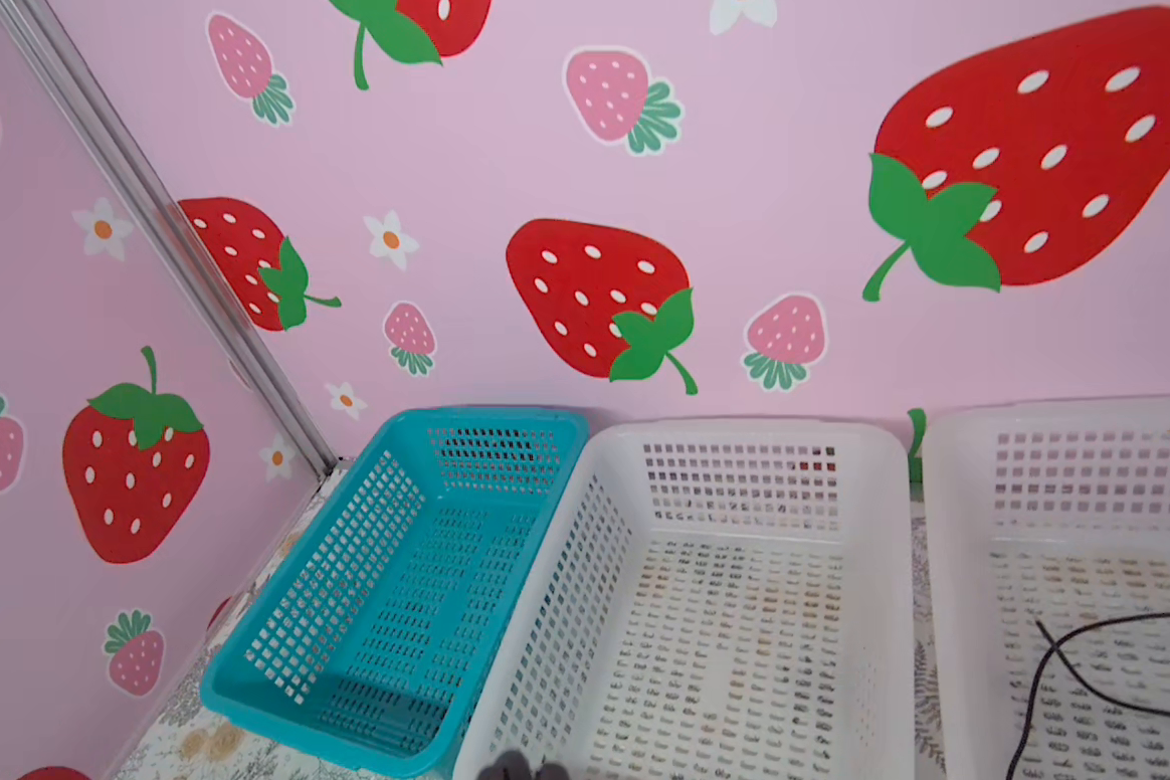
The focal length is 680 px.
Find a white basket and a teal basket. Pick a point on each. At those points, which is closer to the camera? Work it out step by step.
White basket: pixel (702, 670), depth ≈ 54.3 cm
Teal basket: pixel (353, 661), depth ≈ 67.7 cm
Comparison: 54.3 < 67.7
Answer: white basket
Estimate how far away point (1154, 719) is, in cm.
42.1
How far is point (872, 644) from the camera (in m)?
0.466
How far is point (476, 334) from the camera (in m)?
0.736
